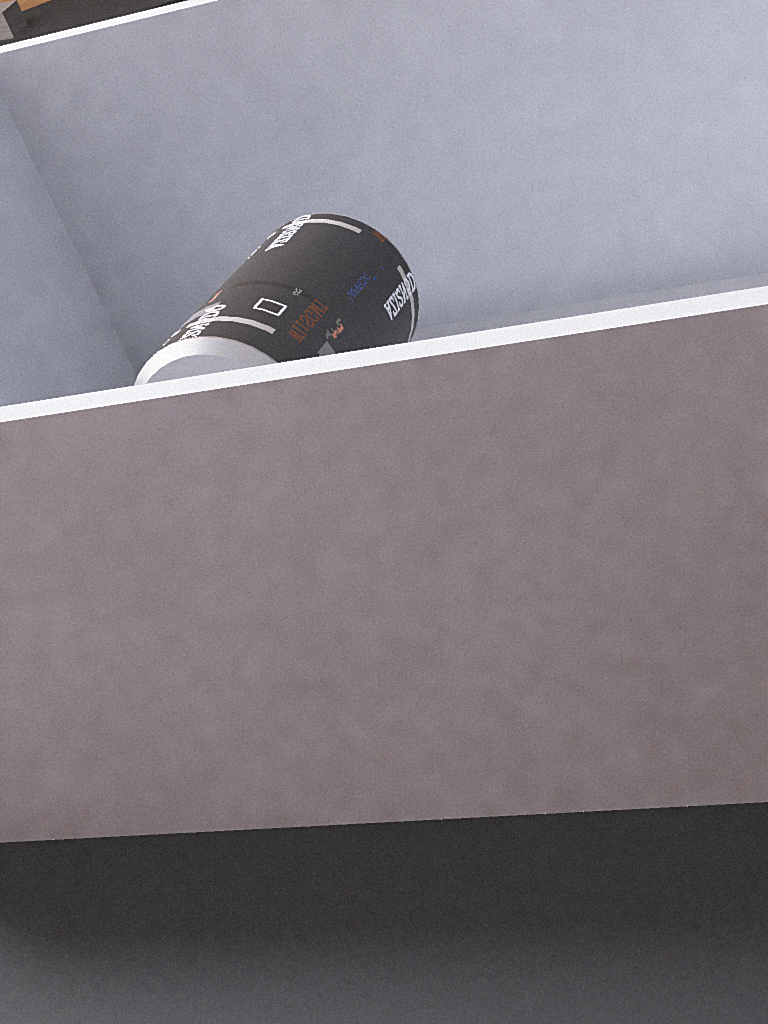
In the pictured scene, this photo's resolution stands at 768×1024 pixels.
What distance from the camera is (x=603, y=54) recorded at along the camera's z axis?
703mm

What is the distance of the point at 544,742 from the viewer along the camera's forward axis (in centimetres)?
53.2

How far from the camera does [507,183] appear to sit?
74.9 centimetres

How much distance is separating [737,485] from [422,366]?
0.281 feet

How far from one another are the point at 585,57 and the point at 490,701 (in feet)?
0.981

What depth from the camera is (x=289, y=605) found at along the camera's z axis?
519 millimetres

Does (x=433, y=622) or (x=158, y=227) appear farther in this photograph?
(x=158, y=227)

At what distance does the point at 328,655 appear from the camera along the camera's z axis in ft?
1.735

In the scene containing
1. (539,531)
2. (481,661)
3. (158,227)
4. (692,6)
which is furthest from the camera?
(158,227)

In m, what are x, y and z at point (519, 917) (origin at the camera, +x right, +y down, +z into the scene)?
(0.040, 0.118, 0.524)

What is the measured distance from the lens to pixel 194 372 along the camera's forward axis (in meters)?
0.568

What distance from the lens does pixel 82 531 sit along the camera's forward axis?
518mm

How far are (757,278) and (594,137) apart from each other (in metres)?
0.091

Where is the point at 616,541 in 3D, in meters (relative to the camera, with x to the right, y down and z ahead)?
(0.062, 0.008, 0.477)

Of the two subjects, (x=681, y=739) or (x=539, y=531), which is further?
(x=681, y=739)

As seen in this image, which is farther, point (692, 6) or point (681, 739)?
point (692, 6)

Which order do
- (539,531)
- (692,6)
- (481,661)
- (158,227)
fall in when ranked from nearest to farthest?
(539,531), (481,661), (692,6), (158,227)

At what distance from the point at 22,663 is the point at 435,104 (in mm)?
305

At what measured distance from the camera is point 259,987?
0.535 meters

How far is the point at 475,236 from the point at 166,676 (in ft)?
0.970

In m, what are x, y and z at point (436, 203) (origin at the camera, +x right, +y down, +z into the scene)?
(0.022, -0.131, 0.763)

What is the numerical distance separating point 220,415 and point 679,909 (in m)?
0.190

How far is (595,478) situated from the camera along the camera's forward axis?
1.524 feet
